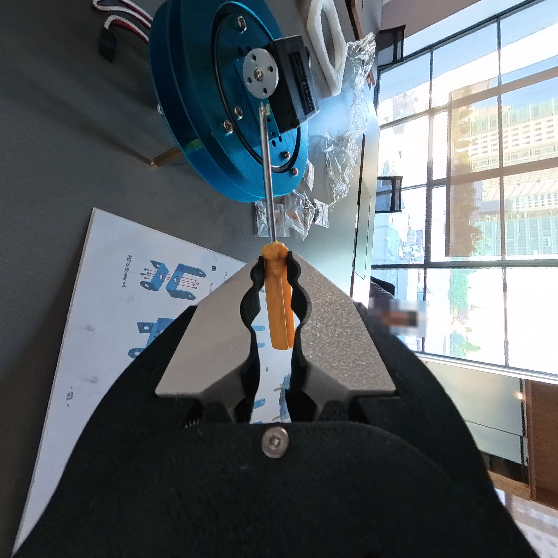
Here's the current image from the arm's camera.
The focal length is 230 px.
- Measure how far the servo at (294,81) and the point at (521,285) are from each other.
- about 3.730 m
- Depth check: which is nearer the camera, the servo at (294,81) or the point at (357,112)?
- the servo at (294,81)
- Report the depth value at the point at (78,413).
- about 0.128 m
- What's the z-distance of the orange-handled screwdriver at (279,299) from the camera?
- about 0.138 m
- I'm wondering how far the printed instruction sheet at (121,302) is from the orange-handled screwdriver at (279,299).
- about 0.102 m
- distance camera the printed instruction sheet at (121,302)
- about 0.150 m
- what is distance of the point at (473,203) to the camera
- about 3.063 m
- Let me check the distance from the point at (473,272) to the point at (477,549).
- about 3.764 m
